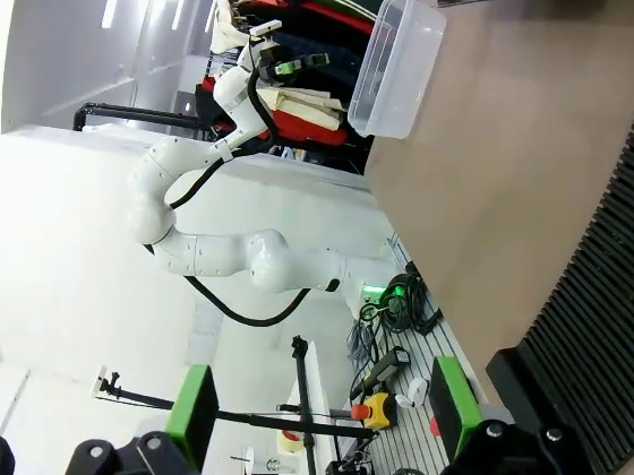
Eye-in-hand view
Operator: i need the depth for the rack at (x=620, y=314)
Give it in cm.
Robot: about 27.7 cm
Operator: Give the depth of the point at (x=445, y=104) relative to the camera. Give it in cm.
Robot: about 70.9 cm
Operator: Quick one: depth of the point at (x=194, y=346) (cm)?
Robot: about 249.7 cm
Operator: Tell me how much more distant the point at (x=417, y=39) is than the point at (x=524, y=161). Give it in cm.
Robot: about 27.2 cm
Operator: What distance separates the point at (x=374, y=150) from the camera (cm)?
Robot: about 107.4 cm
